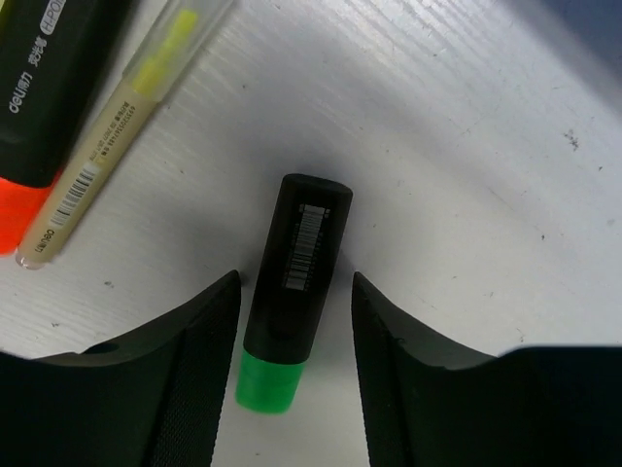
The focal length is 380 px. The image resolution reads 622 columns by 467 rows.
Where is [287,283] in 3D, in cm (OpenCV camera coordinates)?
(-0.9, 1.6, 13.5)

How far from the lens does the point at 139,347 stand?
77mm

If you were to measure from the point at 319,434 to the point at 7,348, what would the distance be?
15.1 cm

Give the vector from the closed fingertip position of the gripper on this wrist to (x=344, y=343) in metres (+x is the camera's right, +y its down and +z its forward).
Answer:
(0.021, 0.029, 0.016)

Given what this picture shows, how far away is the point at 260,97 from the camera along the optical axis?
117 mm

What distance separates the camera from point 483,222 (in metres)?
0.138

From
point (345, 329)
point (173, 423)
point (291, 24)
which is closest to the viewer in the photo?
point (173, 423)

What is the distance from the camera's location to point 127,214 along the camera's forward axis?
0.135m

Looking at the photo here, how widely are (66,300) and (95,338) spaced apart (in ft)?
0.070

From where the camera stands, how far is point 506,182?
131mm

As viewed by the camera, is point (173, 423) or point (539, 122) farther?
point (539, 122)

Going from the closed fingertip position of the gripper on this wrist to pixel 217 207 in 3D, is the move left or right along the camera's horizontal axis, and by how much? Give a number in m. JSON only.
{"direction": "left", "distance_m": 0.027}

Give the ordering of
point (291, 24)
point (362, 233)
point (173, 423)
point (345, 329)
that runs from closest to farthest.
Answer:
point (173, 423)
point (291, 24)
point (362, 233)
point (345, 329)

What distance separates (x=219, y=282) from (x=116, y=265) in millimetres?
45

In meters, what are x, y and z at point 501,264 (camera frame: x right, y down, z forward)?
(0.074, 0.010, 0.147)

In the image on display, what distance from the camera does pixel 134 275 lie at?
148 millimetres

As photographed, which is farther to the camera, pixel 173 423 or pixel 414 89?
pixel 414 89

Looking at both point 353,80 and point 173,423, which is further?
point 353,80

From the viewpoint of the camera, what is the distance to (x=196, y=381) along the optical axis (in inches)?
3.64

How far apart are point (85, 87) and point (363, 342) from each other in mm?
108

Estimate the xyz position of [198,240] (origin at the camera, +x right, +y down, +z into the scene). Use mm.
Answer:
(-42, 1, 141)

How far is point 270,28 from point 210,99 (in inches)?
1.08

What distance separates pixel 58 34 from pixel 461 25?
10.9 centimetres

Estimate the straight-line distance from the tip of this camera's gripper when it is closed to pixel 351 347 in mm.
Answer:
43

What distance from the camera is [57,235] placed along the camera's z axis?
131 mm

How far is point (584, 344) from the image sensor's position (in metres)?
0.174

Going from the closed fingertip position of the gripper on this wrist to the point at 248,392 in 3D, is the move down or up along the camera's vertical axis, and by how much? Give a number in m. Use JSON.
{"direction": "down", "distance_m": 0.047}
